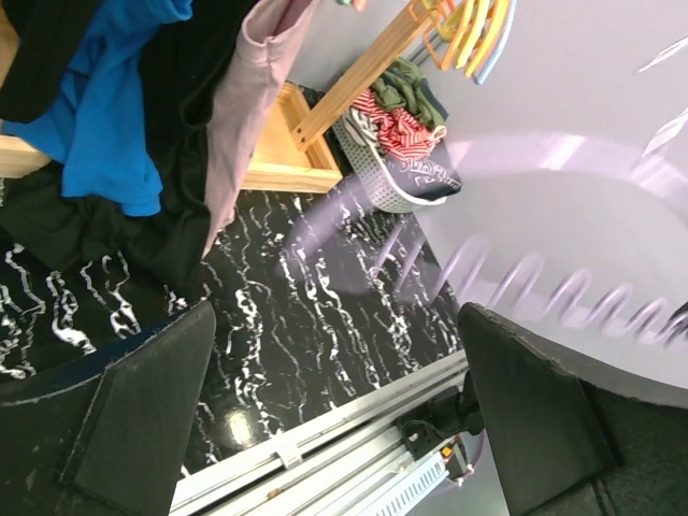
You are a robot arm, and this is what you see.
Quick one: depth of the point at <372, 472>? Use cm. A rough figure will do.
59cm.
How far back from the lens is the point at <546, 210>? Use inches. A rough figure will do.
34in.
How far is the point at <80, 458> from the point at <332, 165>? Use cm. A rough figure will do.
78cm.
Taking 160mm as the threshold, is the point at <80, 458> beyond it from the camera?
No.
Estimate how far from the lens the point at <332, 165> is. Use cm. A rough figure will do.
82cm.
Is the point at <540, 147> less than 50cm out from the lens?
No.
